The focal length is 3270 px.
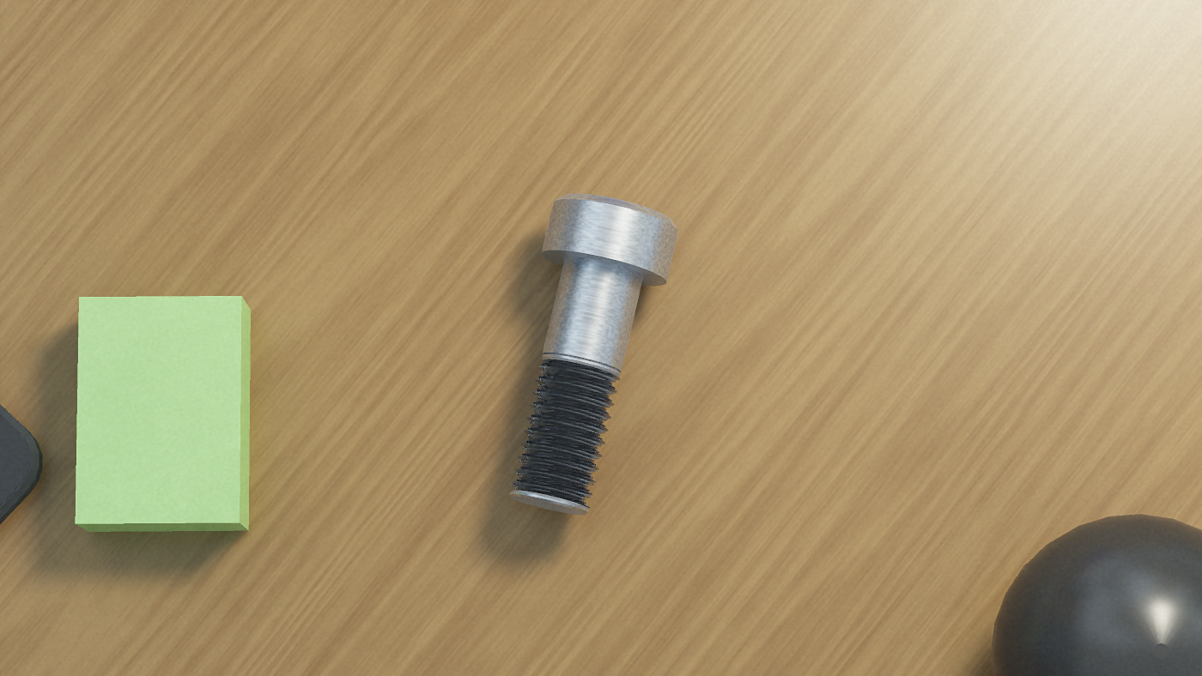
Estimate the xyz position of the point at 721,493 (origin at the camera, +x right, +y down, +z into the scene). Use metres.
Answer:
(0.029, 0.038, 0.795)

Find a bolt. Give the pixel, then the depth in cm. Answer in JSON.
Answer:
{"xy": [587, 338], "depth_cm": 77.5}

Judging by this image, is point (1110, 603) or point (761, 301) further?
point (761, 301)

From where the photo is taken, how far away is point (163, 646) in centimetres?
78.9

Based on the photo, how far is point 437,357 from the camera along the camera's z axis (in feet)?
2.623

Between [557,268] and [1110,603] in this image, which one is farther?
[557,268]

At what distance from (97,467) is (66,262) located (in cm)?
5.8

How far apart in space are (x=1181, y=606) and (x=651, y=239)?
15.2 centimetres

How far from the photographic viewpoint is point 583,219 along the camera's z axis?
77.5cm

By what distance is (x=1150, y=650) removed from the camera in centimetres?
72.2

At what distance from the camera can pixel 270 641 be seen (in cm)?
78.9

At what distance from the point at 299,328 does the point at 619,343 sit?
3.20 inches

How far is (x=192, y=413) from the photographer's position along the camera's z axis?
0.776m

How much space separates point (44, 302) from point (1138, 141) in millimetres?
272

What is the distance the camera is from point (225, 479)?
774 mm

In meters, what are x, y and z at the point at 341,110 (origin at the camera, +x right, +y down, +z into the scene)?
(-0.064, -0.056, 0.809)

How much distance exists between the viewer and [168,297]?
0.780 metres
